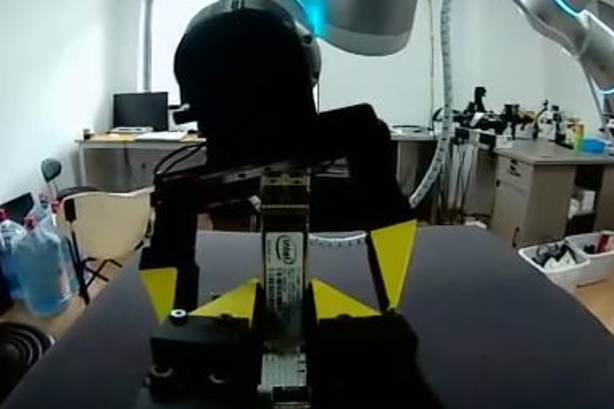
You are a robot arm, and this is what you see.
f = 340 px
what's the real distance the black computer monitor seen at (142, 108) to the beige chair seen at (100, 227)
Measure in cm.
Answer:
194.4 centimeters
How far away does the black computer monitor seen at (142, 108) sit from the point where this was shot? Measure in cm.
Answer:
296.2 centimeters
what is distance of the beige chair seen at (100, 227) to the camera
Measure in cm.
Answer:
125.1 centimeters
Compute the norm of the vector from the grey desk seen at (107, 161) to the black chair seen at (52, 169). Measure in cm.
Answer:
87.5 centimeters
